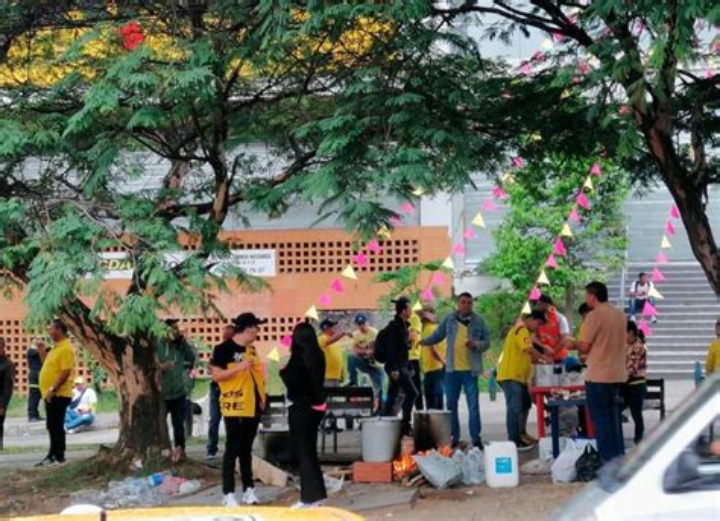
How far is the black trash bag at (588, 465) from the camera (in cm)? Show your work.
Edge pixels: (595, 449), (576, 481)
Real span: about 34.8 cm
Apparent span = sqrt((595 - 576)^2 + (481 - 449)^2) = 37 px
Focal length: about 1260 px
Distance from the camera = focal length * real span / apparent span = 1260 * 34.8 / 37 = 1185.1 cm
